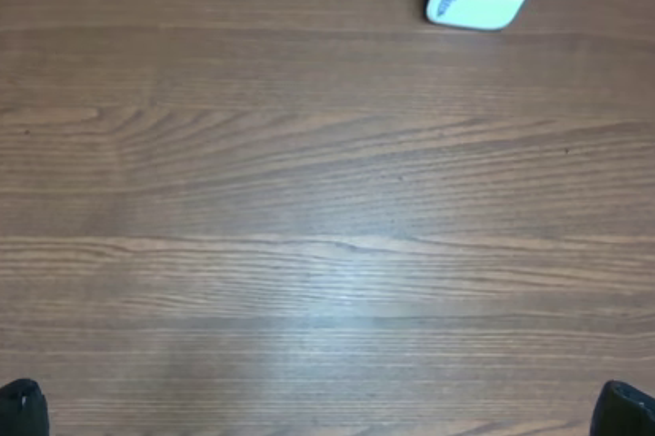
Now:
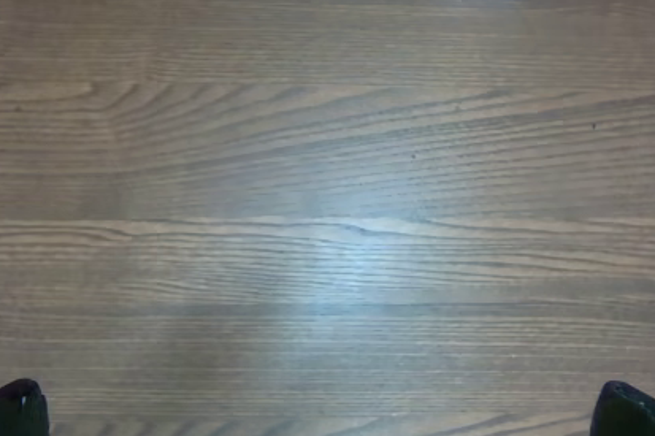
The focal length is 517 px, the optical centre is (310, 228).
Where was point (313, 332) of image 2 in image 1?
[306, 344]
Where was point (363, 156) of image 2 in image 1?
[353, 178]
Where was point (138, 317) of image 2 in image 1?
[138, 330]
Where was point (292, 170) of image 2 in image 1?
[286, 191]
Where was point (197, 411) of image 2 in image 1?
[194, 421]
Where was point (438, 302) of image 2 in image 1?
[425, 315]
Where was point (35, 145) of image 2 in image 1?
[42, 166]
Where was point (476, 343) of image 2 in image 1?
[462, 354]
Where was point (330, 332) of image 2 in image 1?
[323, 344]
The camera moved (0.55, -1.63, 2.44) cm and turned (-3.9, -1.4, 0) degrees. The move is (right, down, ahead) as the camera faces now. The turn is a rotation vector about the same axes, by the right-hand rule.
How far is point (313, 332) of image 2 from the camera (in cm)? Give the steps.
Match in image 1: (306, 344)
Lens distortion: small
Without the rotation = (306, 344) rotated by (3.9, 1.4, 0) degrees = (319, 308)
Shift in y = 308 − 332 = -24 px
Pixels from centre = 308 − 228 = 80 px
Depth = (focal length × move down − pixels from centre × move ahead) ÷ shift = (517 × (-1.63) − 80 × 2.44) ÷ (-24) = (-842.71 − 195.2) ÷ (-24) = -1037.91 ÷ (-24) = 43.2 cm
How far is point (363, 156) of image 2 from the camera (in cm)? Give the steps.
Match in image 1: (353, 178)
Lens distortion: small
Without the rotation = (353, 178) rotated by (3.9, 1.4, 0) degrees = (366, 142)
Shift in y = 142 − 156 = -14 px
Pixels from centre = 142 − 228 = -86 px
Depth = (focal length × move down − pixels from centre × move ahead) ÷ shift = (517 × (-1.63) − (-86) × 2.44) ÷ (-14) = (-842.71 − (-209.84)) ÷ (-14) = -632.87 ÷ (-14) = 45.2 cm
